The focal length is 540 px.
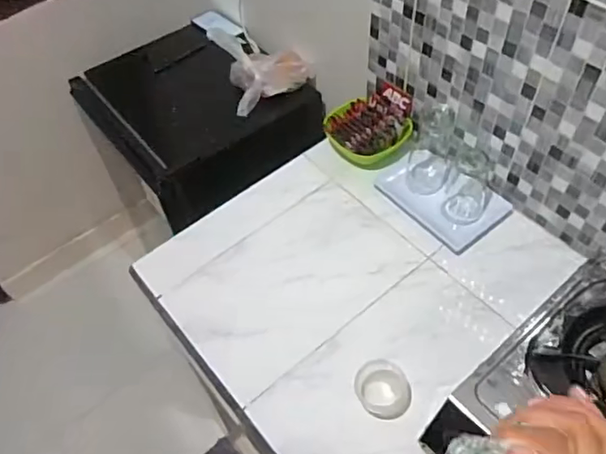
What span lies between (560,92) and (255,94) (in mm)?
641

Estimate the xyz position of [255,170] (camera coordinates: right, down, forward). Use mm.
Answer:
(-109, -128, 1227)

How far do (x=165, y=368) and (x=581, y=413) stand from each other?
4.550ft

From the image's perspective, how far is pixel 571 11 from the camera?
690 mm

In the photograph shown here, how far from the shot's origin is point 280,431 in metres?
0.76

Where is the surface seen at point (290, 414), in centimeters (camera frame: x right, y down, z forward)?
(-1.9, 27.0, 77.8)

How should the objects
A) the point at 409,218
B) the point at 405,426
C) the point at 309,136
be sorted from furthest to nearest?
the point at 309,136, the point at 409,218, the point at 405,426

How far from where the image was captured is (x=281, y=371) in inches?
32.00

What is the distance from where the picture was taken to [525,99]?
819 mm

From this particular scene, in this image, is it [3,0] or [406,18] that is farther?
[3,0]

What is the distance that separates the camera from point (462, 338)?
31.66 inches

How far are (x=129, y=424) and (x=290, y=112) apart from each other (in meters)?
0.98

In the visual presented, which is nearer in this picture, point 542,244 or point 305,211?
point 542,244

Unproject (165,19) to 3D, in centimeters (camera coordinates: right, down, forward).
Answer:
(-40.9, -62.0, 161.3)

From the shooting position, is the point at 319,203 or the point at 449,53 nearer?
the point at 449,53

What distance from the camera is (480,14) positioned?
79.8cm

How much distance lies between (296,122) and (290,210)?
0.32 m

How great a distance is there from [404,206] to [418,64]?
0.829ft

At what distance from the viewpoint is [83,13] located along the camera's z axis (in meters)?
1.49

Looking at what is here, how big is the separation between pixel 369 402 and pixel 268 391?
0.15 meters

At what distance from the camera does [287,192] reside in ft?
3.35

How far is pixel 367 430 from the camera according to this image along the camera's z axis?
2.489ft

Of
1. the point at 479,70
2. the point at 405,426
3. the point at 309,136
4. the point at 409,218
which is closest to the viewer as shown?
the point at 405,426
